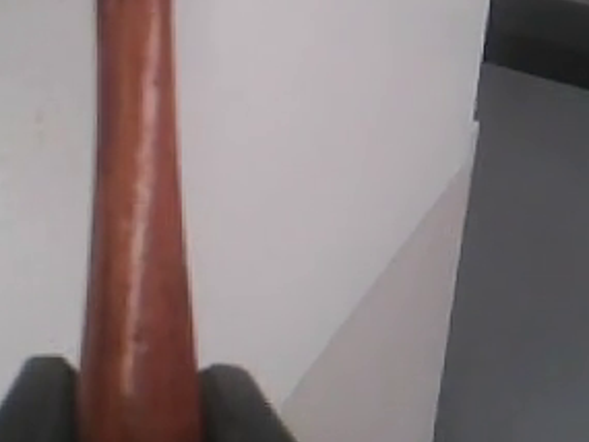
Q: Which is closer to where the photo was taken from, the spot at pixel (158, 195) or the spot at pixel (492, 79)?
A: the spot at pixel (158, 195)
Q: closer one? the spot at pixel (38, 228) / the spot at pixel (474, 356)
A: the spot at pixel (38, 228)
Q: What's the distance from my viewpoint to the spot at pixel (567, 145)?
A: 1.163 m
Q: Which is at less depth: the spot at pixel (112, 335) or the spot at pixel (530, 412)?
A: the spot at pixel (112, 335)
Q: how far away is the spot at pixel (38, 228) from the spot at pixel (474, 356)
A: 0.969 m
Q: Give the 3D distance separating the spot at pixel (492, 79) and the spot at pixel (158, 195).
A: 1.111 m
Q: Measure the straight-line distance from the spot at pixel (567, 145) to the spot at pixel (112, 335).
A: 1.110 m
